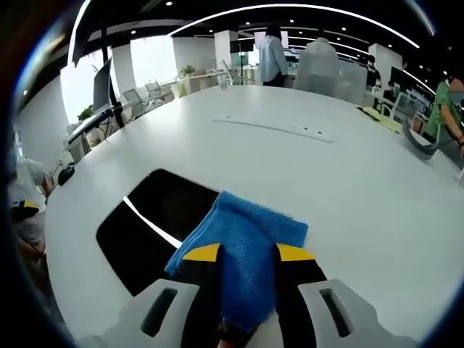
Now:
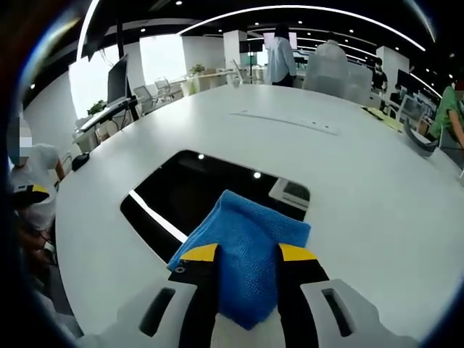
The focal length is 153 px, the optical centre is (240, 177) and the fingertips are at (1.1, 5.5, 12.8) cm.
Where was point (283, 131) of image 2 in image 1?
[272, 140]
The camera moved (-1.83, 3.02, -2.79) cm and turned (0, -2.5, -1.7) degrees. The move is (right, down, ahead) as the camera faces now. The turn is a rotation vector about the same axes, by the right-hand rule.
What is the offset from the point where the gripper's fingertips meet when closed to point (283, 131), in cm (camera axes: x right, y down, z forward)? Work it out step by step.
Match in image 1: (272, 140)
Lens distortion: too large to triangulate
Depth by eye ~ 31.2 cm
Right of the camera ~ 9.4 cm
Down from the camera ~ -9.9 cm
Offset = (right, down, depth) - fingertips = (9.4, -9.9, 31.2) - (1.1, 5.5, 12.8) = (8.3, -15.4, 18.4) cm
Between the fingers? no
